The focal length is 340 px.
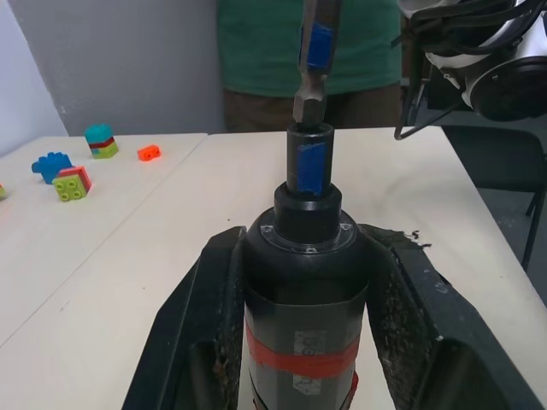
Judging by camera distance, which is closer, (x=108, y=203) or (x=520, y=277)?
(x=520, y=277)

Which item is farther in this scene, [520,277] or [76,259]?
[76,259]

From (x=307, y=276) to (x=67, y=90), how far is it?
0.890 meters

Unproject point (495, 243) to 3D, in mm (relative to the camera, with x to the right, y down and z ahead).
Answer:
(208, 36, 316)

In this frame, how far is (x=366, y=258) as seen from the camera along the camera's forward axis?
0.079 metres

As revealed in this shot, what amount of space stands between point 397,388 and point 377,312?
16 millimetres

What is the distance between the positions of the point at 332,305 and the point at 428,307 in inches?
0.87

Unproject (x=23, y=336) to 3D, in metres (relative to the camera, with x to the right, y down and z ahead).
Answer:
(-0.201, 0.106, 0.266)

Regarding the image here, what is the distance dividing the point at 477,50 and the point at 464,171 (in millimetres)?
238

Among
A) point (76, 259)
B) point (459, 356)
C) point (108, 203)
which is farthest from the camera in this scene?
point (108, 203)

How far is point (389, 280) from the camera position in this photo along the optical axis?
0.072m

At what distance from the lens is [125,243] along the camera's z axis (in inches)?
14.36

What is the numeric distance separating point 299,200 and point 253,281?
22 millimetres

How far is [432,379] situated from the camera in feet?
0.197

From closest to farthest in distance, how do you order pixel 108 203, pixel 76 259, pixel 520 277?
pixel 520 277 → pixel 76 259 → pixel 108 203

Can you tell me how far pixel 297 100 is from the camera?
0.072 m

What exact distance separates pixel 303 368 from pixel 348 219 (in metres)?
0.039

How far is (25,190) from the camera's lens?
1.587ft

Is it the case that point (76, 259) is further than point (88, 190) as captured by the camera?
No

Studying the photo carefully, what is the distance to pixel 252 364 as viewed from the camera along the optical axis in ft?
0.320

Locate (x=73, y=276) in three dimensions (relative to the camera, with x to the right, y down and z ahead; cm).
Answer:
(-19.6, 6.9, 32.4)

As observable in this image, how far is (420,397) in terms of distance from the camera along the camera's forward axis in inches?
2.47

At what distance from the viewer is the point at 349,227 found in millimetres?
84
